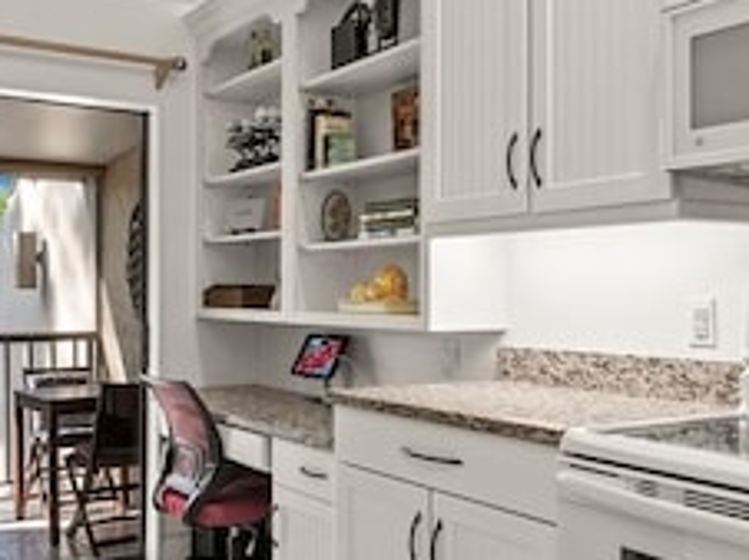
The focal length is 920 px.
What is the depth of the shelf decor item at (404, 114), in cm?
316.4
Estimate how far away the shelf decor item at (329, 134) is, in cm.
346.1
